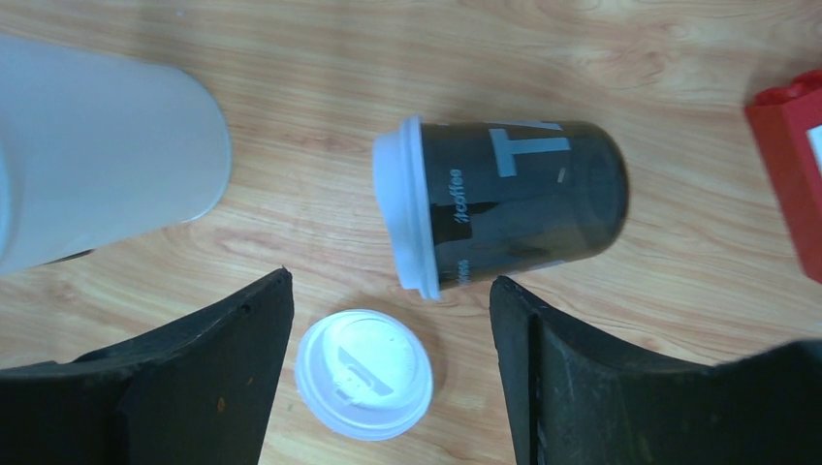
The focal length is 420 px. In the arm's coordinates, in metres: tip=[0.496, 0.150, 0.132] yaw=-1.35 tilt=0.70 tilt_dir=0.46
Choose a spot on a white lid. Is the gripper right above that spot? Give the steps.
White lid: pixel (363, 377)
Where the gripper would land: (395, 273)
Error right in the picture ≈ -0.049 m
Error up in the picture ≈ -0.109 m
Picture right, in the arm's axes = (cos(yaw), sin(yaw)) = (cos(-1.35), sin(-1.35)) = (0.219, -0.976)
Picture up, in the arm's axes = (-sin(yaw), cos(yaw)) = (0.976, 0.219)
Move = error right * picture right + error up * picture up = -0.049 * (0.219, -0.976) + (-0.109) * (0.976, 0.219) = (-0.117, 0.024) m
New position = tip + move = (0.496, 0.150) + (-0.117, 0.024) = (0.379, 0.174) m
Length of the move = sqrt((-0.117)^2 + 0.024^2) = 0.119 m
Lined up (within 0.02 m)? 0.119 >= 0.02, so no
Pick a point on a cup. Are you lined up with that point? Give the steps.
Cup: pixel (503, 191)
Where the gripper would land: (395, 273)
Error right in the picture ≈ 0.039 m
Error up in the picture ≈ 0.030 m
Picture right, in the arm's axes = (cos(yaw), sin(yaw)) = (cos(-1.35), sin(-1.35)) = (0.219, -0.976)
Picture up, in the arm's axes = (-sin(yaw), cos(yaw)) = (0.976, 0.219)
Move = error right * picture right + error up * picture up = 0.039 * (0.219, -0.976) + 0.030 * (0.976, 0.219) = (0.038, -0.031) m
New position = tip + move = (0.496, 0.150) + (0.038, -0.031) = (0.534, 0.119) m
Length of the move = sqrt(0.038^2 + (-0.031)^2) = 0.049 m
Lined up (within 0.02 m)? 0.049 >= 0.02, so no
